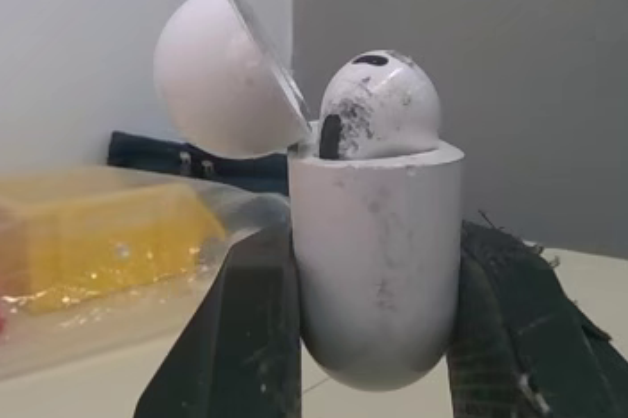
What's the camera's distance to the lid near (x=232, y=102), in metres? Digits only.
0.078
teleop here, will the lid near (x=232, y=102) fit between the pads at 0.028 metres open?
yes
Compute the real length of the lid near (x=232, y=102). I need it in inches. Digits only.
0.8
